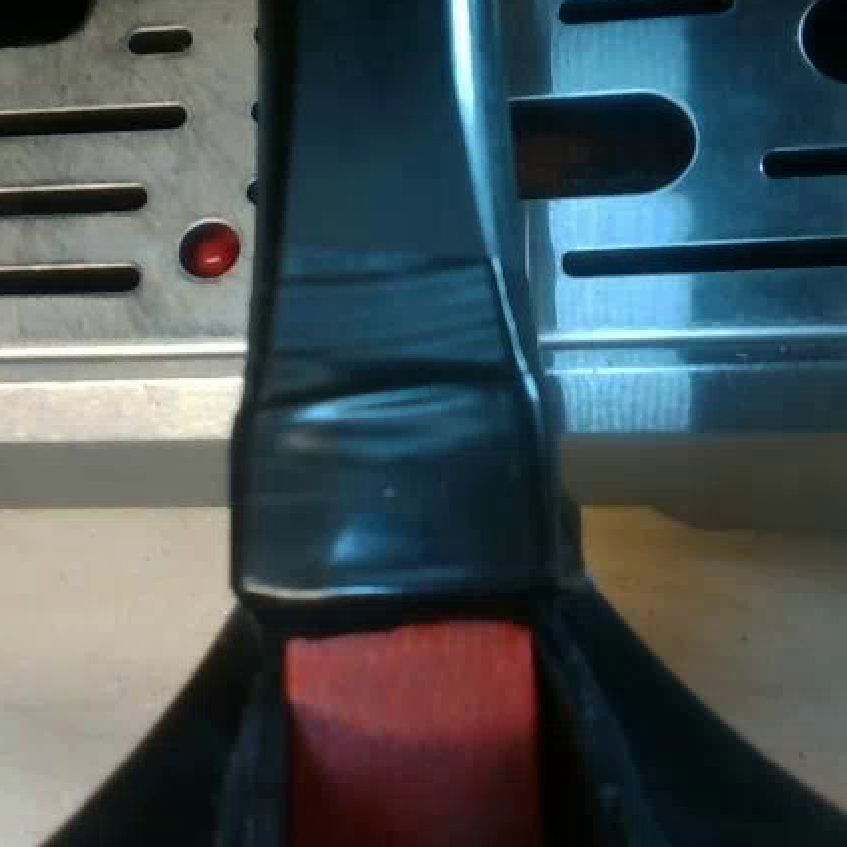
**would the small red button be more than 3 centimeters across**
No.

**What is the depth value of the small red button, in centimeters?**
Approx. 21.2 centimeters.

